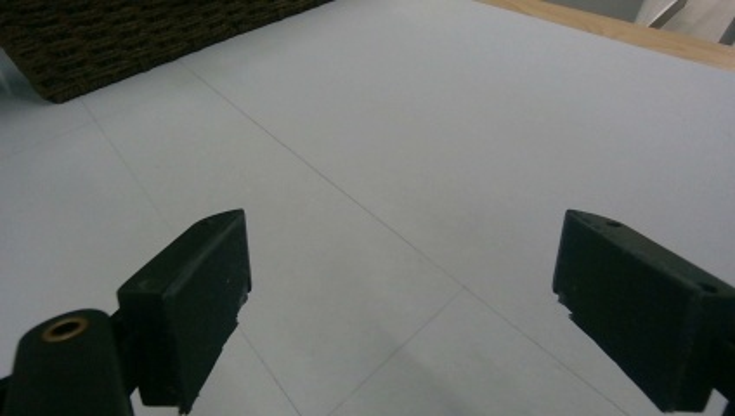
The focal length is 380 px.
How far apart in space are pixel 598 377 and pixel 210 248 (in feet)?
0.52

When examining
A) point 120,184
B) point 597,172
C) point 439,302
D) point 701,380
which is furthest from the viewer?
point 120,184

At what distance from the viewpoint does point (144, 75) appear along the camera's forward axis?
0.35 m

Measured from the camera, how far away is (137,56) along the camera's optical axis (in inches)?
13.64

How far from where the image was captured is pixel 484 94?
11.66 inches

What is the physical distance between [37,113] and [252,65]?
184mm

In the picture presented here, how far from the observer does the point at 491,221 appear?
212 mm

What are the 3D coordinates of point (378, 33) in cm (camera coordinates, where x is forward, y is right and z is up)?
(38.0, 1.2, 17.6)

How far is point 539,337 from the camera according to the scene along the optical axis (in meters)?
0.17

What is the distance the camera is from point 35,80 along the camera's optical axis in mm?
310

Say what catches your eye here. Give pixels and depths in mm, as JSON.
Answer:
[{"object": "basket", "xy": [130, 40], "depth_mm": 337}]

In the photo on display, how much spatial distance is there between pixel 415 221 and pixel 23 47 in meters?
0.33

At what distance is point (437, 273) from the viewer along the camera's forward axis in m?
0.19

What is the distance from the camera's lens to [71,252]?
0.706 feet

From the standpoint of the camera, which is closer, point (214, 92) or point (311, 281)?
point (311, 281)

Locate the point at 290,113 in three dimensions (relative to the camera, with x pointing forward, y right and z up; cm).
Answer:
(29.6, -6.0, 7.4)

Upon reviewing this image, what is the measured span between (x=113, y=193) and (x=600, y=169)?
1.028 ft

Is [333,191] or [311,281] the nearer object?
[311,281]
